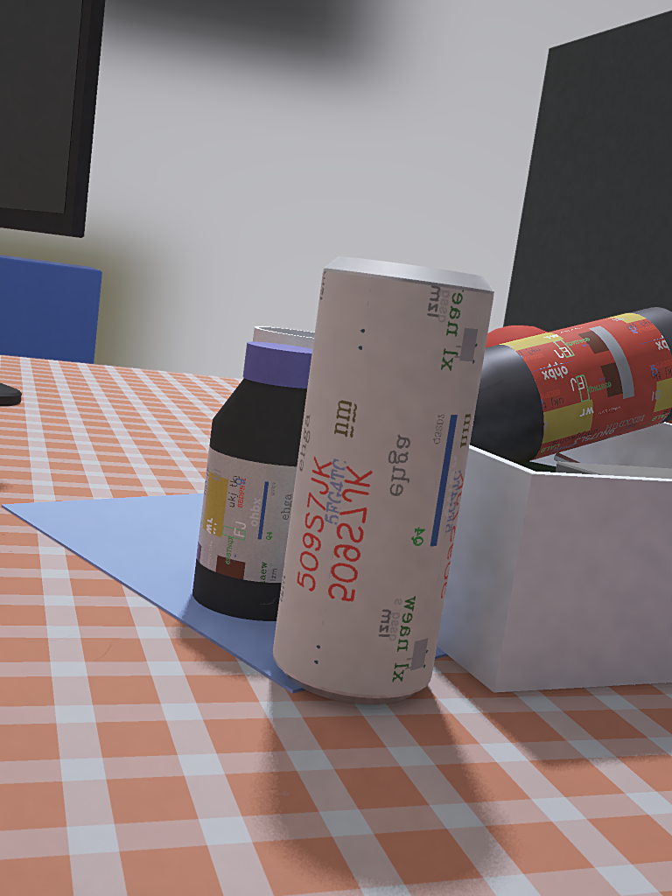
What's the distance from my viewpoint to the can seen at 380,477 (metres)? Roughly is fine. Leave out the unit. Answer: 0.28
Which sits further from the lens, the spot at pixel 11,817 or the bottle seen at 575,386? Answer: bottle seen at 575,386
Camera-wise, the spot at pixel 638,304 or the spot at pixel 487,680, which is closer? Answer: spot at pixel 487,680
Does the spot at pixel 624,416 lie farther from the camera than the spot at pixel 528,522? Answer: yes
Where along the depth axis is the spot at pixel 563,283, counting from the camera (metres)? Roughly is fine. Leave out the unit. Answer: 5.06
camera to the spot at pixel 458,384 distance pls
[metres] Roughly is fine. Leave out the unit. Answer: 0.28
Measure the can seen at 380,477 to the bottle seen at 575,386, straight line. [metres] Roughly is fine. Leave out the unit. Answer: 0.18
